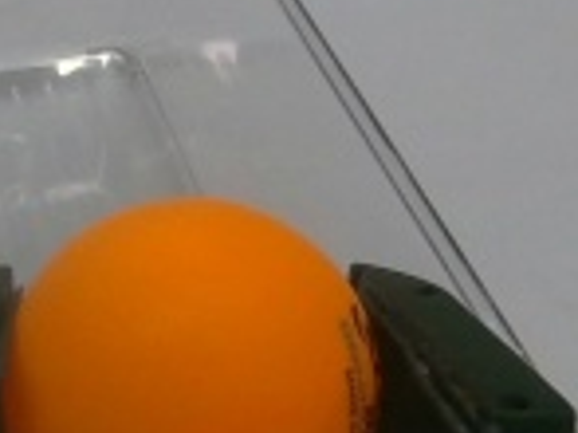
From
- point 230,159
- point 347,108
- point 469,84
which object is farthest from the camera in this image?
point 469,84

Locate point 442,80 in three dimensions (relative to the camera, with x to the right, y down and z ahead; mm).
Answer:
(47, -43, 300)

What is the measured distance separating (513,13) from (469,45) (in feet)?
0.086

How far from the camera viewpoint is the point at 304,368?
7.0 cm

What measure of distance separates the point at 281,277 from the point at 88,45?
21.9 cm

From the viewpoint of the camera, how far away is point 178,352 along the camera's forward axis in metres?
0.066

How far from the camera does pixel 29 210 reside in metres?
0.229

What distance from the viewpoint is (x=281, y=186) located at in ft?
0.835

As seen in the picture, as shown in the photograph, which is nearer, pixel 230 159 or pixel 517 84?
pixel 230 159

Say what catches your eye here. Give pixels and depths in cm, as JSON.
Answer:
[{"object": "orange ball", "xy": [186, 383], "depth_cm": 6.6}]

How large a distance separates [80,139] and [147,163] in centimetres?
2.1

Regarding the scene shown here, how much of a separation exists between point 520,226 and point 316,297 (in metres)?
0.204

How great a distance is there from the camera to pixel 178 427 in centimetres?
6.6

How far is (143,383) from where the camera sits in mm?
66

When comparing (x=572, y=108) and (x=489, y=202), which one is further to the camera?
(x=572, y=108)

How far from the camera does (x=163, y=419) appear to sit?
0.066 meters

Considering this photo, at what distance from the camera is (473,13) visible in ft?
1.065

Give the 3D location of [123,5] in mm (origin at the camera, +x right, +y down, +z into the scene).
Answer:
(-56, -71, 288)
